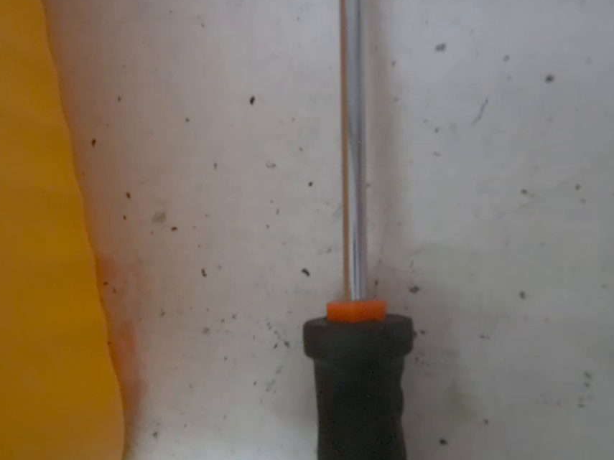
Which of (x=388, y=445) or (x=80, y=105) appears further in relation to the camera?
(x=80, y=105)

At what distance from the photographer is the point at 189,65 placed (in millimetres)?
132

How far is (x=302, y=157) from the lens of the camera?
0.124 meters

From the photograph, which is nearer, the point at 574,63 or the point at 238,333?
the point at 574,63

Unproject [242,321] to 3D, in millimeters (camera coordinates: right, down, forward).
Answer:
(-17, 24, 129)

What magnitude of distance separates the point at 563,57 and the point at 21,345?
0.129m

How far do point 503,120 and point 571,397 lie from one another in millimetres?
62

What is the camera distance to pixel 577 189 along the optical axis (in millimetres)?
106

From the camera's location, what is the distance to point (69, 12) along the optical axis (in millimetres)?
141

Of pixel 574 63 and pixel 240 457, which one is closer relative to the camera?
pixel 574 63

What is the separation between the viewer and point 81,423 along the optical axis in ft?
0.372

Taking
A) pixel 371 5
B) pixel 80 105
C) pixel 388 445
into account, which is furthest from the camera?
pixel 80 105

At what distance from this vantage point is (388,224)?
11.8 centimetres

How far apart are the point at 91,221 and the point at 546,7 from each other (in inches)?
4.94

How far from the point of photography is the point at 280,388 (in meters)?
0.126

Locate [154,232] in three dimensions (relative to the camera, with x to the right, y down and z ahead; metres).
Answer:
(-0.041, 0.002, 0.135)

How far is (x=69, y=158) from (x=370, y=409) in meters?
0.099

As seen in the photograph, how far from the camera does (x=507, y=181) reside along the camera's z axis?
0.110 metres

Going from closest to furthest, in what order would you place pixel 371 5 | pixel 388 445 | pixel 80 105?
pixel 388 445 < pixel 371 5 < pixel 80 105

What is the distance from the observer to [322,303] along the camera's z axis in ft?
0.402

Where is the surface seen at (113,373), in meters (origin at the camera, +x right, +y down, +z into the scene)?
(-0.052, 0.037, 0.130)

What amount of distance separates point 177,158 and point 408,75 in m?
0.063

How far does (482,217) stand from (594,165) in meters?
0.026
